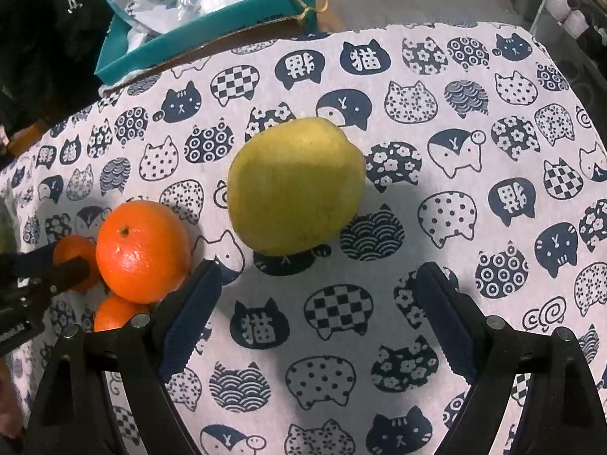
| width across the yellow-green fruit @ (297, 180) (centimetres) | 7.3 |
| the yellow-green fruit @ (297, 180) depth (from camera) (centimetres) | 12.3 |
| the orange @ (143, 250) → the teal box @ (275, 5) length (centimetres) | 33.6 |
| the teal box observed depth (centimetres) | 30.4 |
